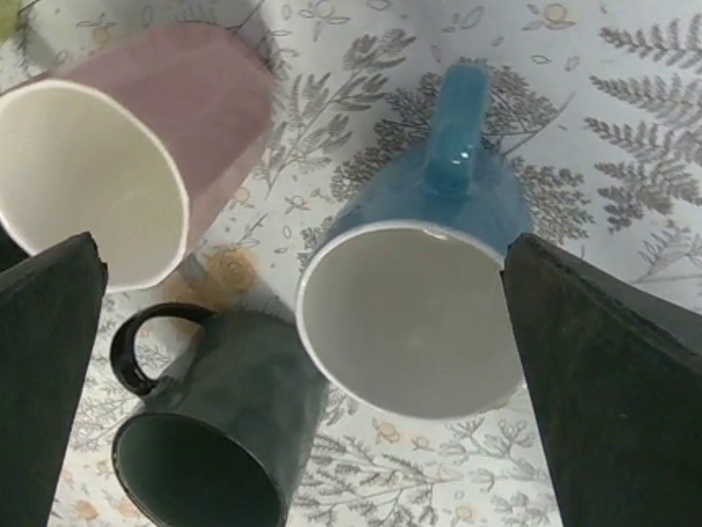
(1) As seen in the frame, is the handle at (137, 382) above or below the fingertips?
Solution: Below.
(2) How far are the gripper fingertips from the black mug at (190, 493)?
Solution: 0.269 meters.
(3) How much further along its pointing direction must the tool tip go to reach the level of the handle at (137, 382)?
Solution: 0.051 meters.
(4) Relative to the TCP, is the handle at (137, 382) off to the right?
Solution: No.
